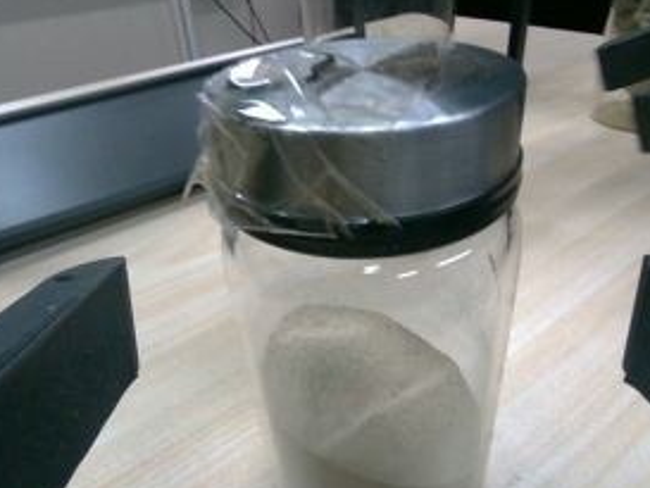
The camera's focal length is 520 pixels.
Input: Would point (146, 443) be more than 6.9 centimeters from the camera in this shot?
A) No
B) Yes
Output: B
Input: nearer the camera? the metal lid at pixel (372, 246) or point (322, 8)
A) point (322, 8)
B) the metal lid at pixel (372, 246)
Output: B
Input: Based on this photo, what's the distance between point (365, 117) and the metal lid at pixel (372, 246)?
A) 1.8 centimeters
B) 3.3 centimeters
Output: A
Input: Please estimate how far point (398, 313) lies from point (322, 8).
A) 10.7 centimeters
B) 15.9 centimeters
Output: B
